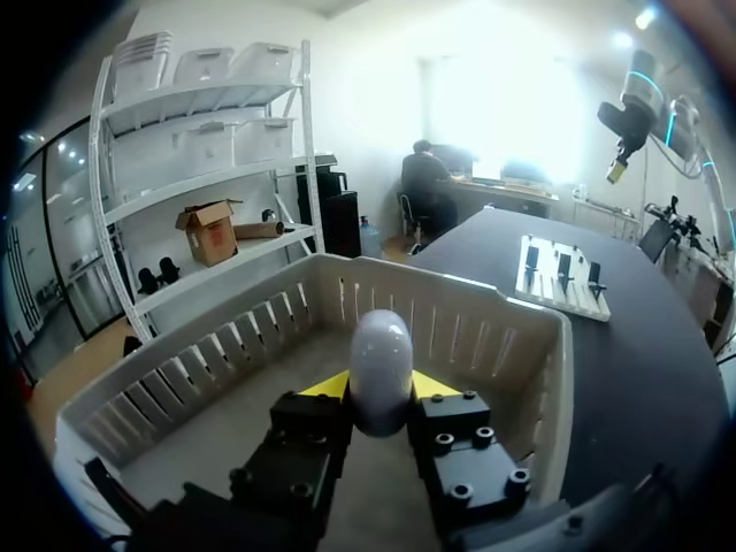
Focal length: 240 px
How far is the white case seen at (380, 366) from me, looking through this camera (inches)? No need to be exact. 3 inches
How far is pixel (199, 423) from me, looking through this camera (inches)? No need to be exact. 5 inches
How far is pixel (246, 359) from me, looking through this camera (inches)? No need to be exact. 8 inches
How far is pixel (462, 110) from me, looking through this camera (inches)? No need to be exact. 95 inches
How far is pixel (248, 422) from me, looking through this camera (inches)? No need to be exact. 6 inches
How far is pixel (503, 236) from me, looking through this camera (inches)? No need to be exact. 21 inches
